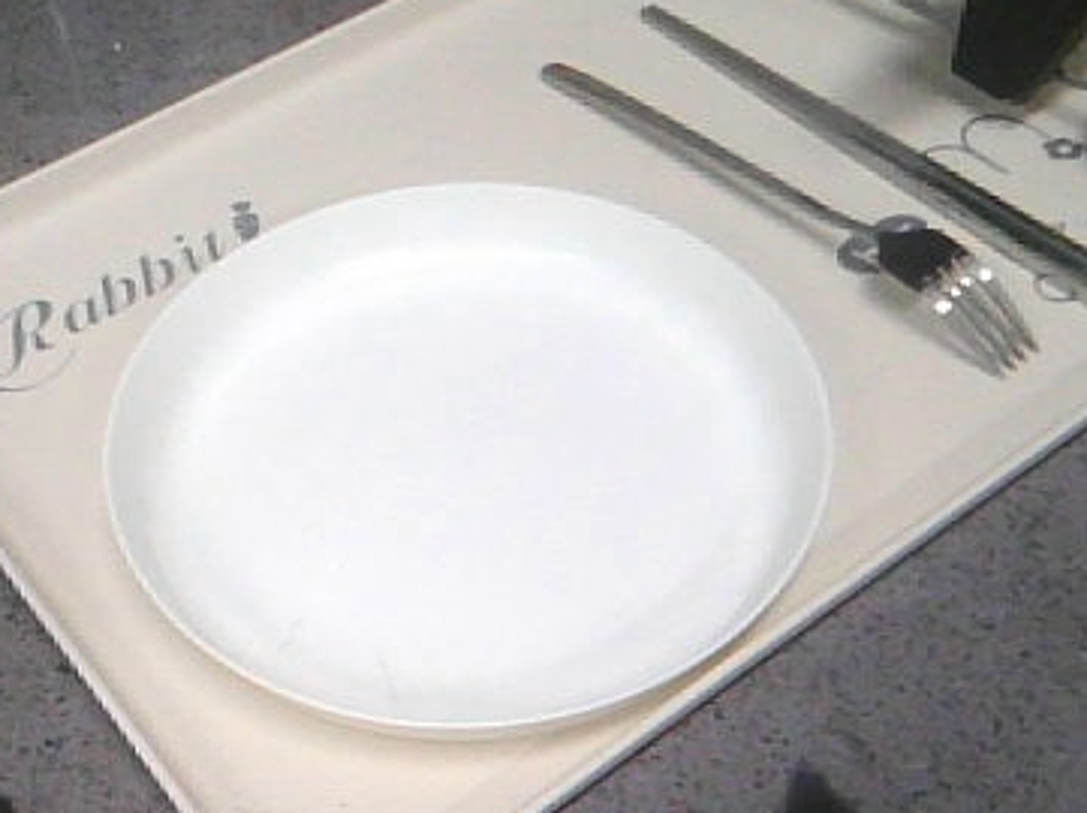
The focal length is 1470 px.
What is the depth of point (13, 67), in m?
0.52
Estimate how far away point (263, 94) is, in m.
0.49
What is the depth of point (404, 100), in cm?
48.8
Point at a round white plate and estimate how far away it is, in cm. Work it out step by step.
Position in the image: (468, 459)
Opposite edges: (106, 459), (826, 459)
Span in pixels = 826 - 106 = 720 px
True span ~ 18.1 cm
Depth = focal length * true span / span in pixels = 1470 * 18.1 / 720 = 37.0 cm
